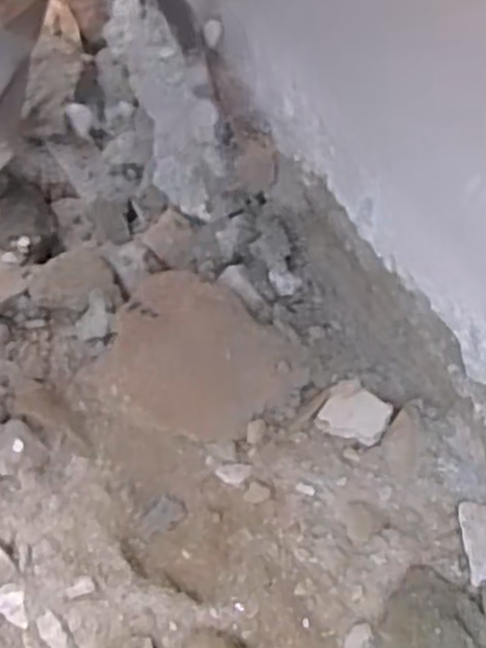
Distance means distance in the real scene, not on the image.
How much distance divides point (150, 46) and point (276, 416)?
477mm

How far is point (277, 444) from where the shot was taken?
721mm

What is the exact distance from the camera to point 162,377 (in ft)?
2.374

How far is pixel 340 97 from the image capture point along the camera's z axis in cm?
65.6

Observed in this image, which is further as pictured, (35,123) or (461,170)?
(35,123)

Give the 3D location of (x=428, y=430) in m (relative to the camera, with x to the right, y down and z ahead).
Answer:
(0.164, 0.095, 0.707)

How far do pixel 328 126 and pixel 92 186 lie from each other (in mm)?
429

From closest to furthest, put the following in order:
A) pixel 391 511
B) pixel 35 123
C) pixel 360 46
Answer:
pixel 360 46, pixel 391 511, pixel 35 123

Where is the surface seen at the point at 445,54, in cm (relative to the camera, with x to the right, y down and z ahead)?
(12.9, -17.1, 52.5)

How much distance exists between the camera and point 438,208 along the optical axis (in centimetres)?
58.1

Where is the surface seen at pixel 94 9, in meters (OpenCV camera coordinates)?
(-0.192, -0.406, 1.057)

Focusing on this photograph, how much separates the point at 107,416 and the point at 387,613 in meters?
0.303

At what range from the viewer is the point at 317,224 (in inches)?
31.81

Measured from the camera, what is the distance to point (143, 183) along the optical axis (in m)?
1.011

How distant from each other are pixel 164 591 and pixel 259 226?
384 millimetres

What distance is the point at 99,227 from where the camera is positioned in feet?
3.277

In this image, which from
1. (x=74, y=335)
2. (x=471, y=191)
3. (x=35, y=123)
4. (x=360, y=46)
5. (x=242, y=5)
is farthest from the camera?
(x=35, y=123)

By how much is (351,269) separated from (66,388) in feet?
0.984

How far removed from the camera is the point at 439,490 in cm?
68.5

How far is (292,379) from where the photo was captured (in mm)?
754

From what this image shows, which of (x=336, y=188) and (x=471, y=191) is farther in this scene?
(x=336, y=188)

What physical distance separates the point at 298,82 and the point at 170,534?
411mm

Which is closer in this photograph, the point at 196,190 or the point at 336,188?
the point at 336,188
